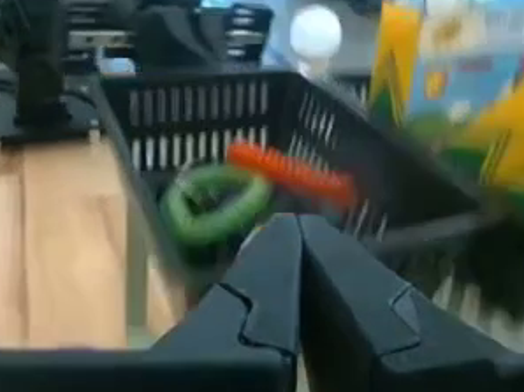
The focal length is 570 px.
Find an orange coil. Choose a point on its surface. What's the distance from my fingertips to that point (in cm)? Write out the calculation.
Where the fingertips would meet: at (304, 235), depth ≈ 10.9 cm
Orange coil: at (292, 173), depth ≈ 23.8 cm
Ahead = object depth − fingertip depth = 23.8 − 10.9 = 12.9 cm
Right of the fingertips ≈ 0.7 cm
Down from the fingertips ≈ -0.4 cm
Total distance = √(ahead² + right² + down²) = √(12.9² + 0.7² + (-0.4)²) = 12.9 cm
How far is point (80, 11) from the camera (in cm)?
40.4
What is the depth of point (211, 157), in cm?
29.8
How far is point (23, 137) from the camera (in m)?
0.631
